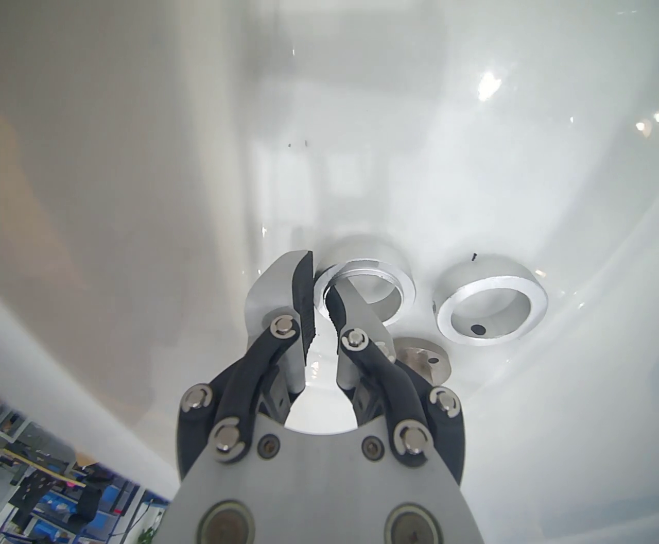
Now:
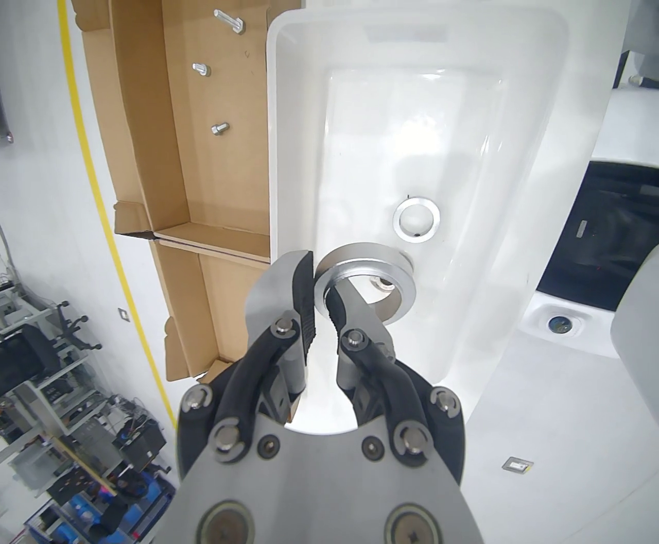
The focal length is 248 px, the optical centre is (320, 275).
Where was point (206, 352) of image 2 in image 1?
hidden
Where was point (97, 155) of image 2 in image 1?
out of view
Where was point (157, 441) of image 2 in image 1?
hidden
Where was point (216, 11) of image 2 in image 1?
out of view
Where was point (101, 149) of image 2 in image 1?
out of view
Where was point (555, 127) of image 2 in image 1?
out of view
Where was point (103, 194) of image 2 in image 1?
out of view
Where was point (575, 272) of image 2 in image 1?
hidden
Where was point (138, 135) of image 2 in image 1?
out of view
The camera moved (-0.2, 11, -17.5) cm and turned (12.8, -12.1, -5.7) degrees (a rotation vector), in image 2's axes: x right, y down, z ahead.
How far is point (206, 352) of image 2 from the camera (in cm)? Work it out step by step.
In image 1: hidden, so can't triangulate
Depth by eye ≈ 51.8 cm
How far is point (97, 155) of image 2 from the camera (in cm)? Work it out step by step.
In image 1: out of view, so can't triangulate
Depth by eye ≈ 143.5 cm
